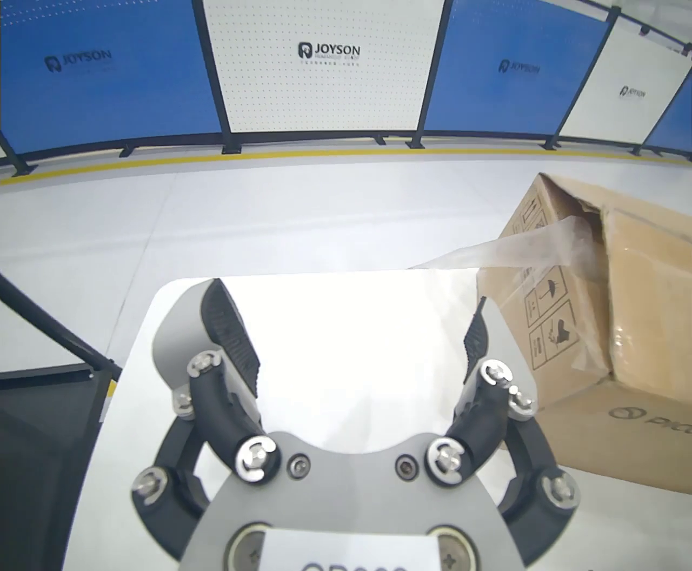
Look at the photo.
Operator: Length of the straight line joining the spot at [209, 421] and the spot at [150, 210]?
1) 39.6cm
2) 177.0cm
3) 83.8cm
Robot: 2
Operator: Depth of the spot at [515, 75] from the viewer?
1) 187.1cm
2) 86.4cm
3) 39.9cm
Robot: 1
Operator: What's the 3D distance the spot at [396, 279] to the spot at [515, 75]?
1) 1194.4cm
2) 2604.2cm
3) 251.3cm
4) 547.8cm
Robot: 3
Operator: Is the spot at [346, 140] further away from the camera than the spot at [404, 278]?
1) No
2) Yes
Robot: 2
